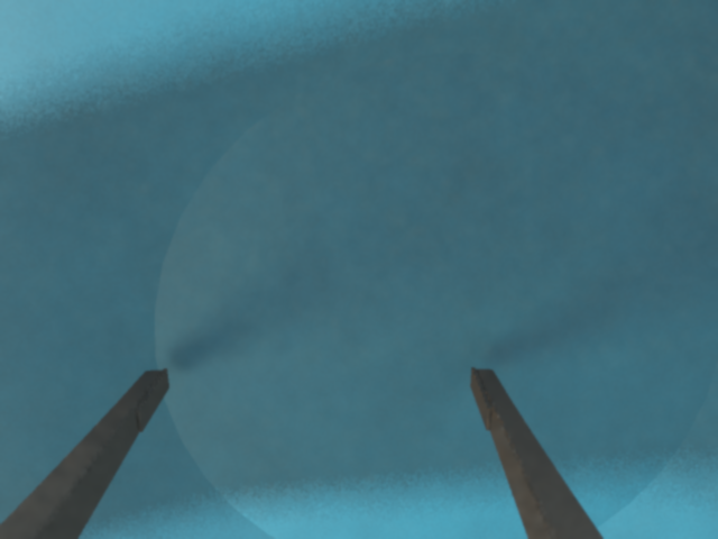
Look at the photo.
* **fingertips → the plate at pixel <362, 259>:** 0.032 m
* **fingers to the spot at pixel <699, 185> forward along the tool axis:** 0.008 m
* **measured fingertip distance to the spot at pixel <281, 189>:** 0.048 m
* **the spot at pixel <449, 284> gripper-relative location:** 0.033 m right; 0.023 m up; 0.007 m forward
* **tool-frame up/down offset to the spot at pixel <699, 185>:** 0.047 m up
